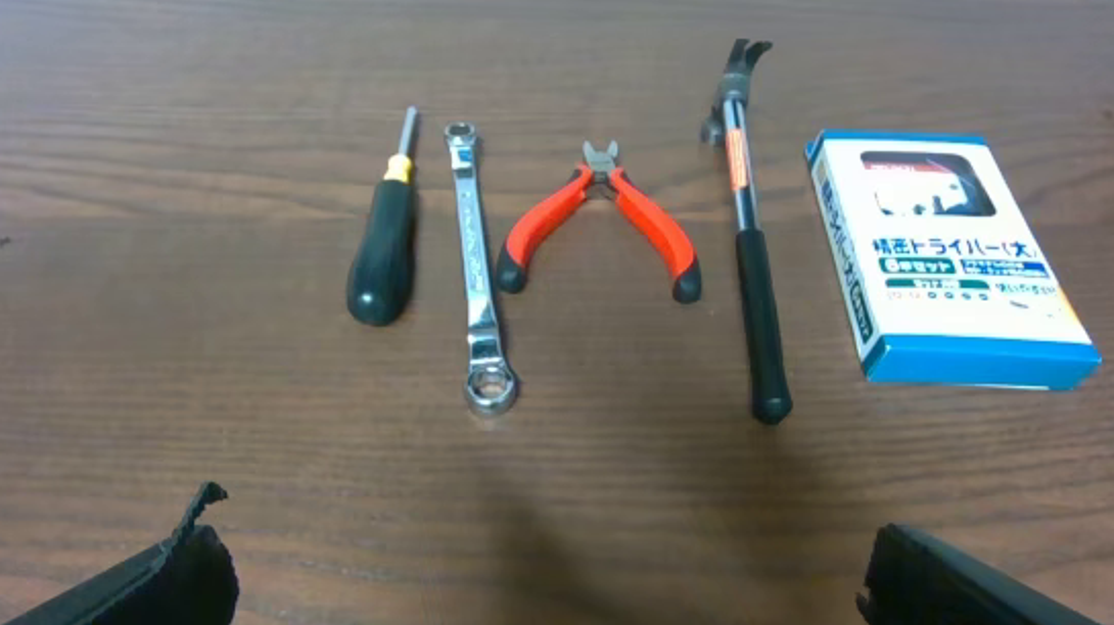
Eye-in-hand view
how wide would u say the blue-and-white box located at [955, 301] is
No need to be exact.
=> 3 inches
